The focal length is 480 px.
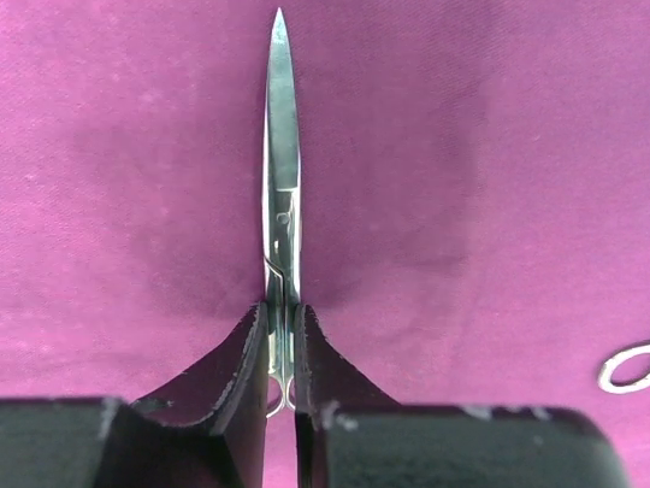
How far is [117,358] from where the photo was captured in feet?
0.49

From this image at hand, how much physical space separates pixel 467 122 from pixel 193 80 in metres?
0.07

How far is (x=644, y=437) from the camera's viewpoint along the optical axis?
22.8 cm

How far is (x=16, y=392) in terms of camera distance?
0.15 m

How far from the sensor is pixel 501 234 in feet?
0.47

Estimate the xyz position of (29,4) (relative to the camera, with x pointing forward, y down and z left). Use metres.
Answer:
(0.091, -0.047, 0.058)

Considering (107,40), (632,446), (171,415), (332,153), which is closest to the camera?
(171,415)

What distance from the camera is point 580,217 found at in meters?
0.14

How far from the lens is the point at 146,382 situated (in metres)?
0.16

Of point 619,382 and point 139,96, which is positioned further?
point 619,382

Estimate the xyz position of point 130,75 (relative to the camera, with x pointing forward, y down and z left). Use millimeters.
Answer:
(102, -37, 42)

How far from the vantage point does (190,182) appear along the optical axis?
0.389 ft

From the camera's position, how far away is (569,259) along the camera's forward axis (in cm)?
15.2

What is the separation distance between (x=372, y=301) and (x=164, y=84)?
8.8cm

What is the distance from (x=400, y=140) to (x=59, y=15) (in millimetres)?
80

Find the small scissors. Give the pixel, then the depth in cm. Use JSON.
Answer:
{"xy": [282, 145], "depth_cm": 11.5}

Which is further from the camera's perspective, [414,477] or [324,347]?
[324,347]

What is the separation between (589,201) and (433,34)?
2.80 inches

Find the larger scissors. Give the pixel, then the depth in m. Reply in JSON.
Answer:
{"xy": [642, 364], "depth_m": 0.192}
